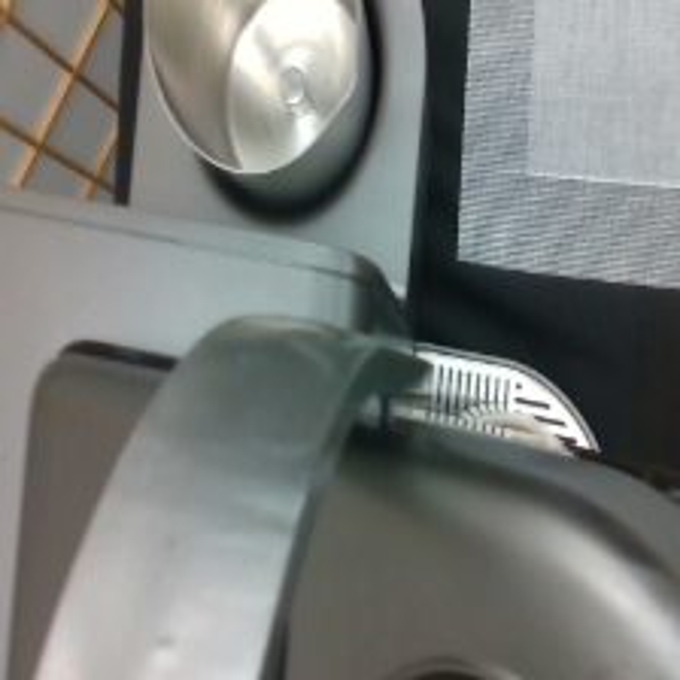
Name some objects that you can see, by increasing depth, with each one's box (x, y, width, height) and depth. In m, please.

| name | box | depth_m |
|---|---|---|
| gray metal appliance | [131, 0, 294, 288] | 0.352 |
| stainless steel cup | [146, 0, 227, 200] | 0.403 |
| gray woven placemat | [458, 0, 222, 288] | 0.474 |

